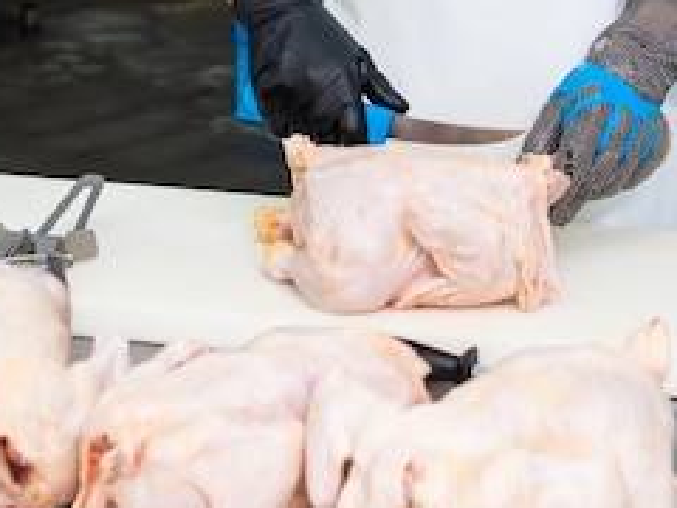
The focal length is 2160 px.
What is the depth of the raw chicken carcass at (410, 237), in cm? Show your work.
Endpoints: (254, 223), (552, 239)
True size ≈ 27.2 cm
Size in the image = √((552 - 254)² + (239 - 223)²) = 298 px
Distance from the camera = focal length · true size / size in the image = 2160 · 27.2 / 298 = 197.2 cm
